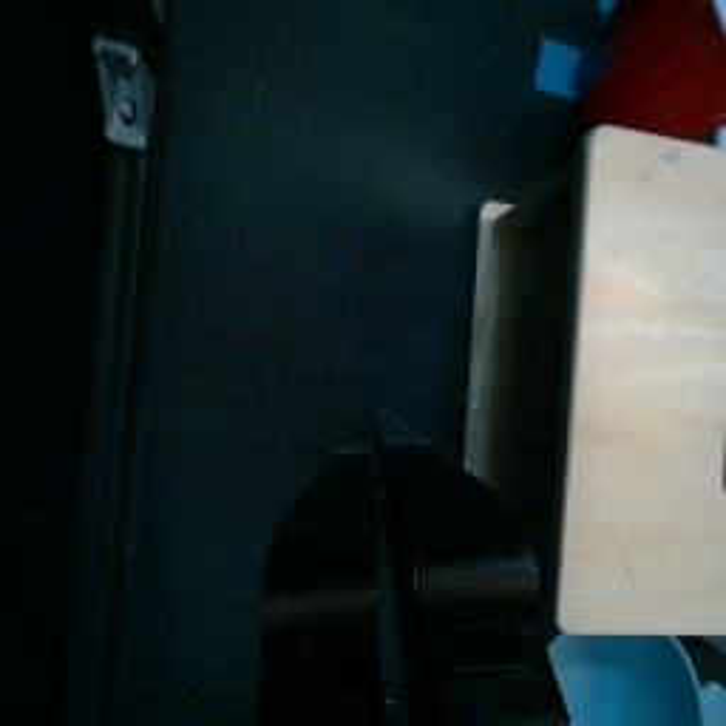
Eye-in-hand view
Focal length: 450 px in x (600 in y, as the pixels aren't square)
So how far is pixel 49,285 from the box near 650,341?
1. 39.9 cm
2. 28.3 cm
2
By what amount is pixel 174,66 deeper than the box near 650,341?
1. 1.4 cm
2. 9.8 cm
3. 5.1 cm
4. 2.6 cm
2
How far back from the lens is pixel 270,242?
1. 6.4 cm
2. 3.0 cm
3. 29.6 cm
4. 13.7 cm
3
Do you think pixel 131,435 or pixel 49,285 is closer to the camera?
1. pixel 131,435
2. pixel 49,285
2
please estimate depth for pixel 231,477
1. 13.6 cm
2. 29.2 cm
2
